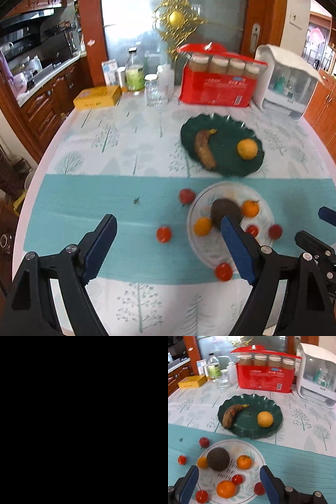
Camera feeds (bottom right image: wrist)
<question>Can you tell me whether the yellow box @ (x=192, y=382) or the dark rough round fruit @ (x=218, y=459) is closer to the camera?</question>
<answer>The dark rough round fruit</answer>
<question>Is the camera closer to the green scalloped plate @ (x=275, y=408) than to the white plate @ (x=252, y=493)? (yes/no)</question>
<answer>No</answer>
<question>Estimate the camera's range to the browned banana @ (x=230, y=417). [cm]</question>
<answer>35.8 centimeters</answer>
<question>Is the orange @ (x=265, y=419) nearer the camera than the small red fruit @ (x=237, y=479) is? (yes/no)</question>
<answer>No</answer>
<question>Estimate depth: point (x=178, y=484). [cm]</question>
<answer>6.4 centimeters</answer>
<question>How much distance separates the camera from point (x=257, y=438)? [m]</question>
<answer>0.352 meters</answer>
